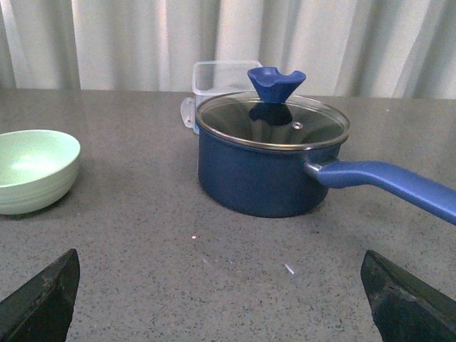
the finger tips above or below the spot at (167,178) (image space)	below
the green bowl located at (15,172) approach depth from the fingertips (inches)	11.7
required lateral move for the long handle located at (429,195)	right
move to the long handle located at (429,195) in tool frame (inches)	right by 6.5, down by 2.4 and forward by 5.1
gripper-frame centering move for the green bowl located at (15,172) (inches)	left by 8.7 and down by 5.3
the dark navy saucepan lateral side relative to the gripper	right
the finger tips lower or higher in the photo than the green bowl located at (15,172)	lower
